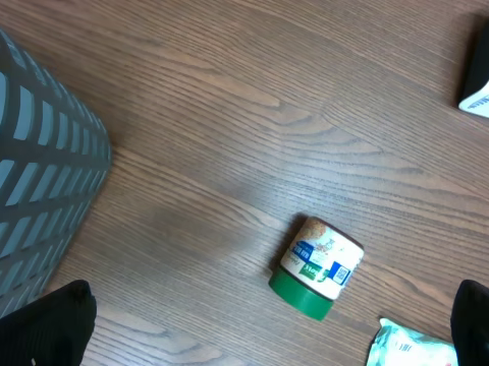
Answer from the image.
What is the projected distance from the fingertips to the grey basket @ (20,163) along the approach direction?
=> 77 millimeters
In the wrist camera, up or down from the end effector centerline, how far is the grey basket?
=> up: 11 millimeters
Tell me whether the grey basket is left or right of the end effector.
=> left
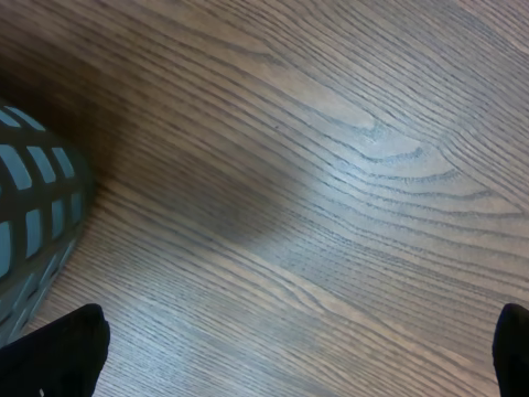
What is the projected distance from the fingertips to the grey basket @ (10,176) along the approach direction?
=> 50 millimeters
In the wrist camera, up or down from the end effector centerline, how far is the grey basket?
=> up: 22 millimeters
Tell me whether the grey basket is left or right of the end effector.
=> left
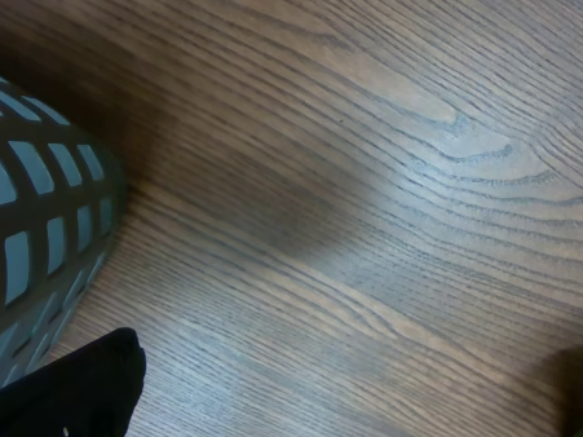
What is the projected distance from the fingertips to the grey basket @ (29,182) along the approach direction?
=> 49 millimeters
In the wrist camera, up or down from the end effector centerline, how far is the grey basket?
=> up: 21 millimeters
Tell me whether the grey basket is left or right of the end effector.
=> left
